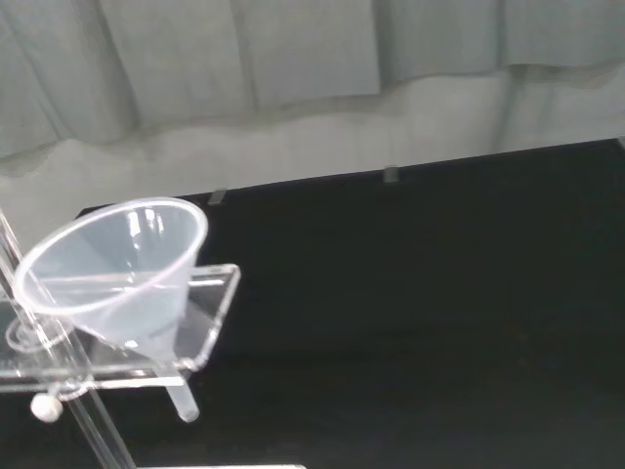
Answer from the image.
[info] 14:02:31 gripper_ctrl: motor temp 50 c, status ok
Prompt: Tell me the distance from the camera to point (433, 352). I need it in cm.
Response: 50.3

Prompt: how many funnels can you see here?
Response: there is one funnel.

Prompt: depth from camera for point (206, 21)
I need it in cm.
Response: 101.9

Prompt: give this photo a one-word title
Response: funnel

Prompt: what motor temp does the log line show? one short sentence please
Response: the motor temp is 50 c.

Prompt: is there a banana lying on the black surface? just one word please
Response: no

Prompt: Is the funnel near (117, 270) more distant from the camera than 40 centimeters?
Response: Nope.

